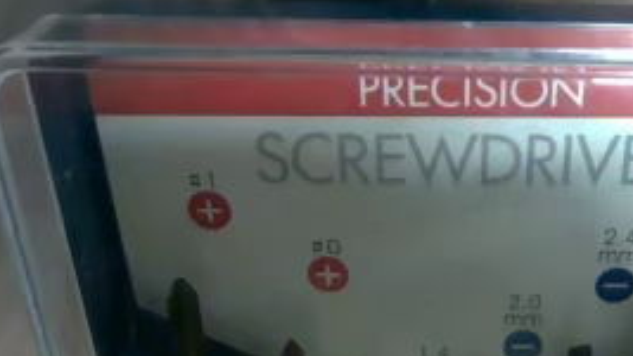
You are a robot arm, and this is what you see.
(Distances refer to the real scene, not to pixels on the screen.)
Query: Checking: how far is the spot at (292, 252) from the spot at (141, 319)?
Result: The distance is about 0.7 inches.
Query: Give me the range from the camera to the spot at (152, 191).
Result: It's roughly 3.1 inches from the lens.
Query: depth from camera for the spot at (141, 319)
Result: 3.2 inches, roughly.
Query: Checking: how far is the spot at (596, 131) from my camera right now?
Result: 2.8 inches, roughly.
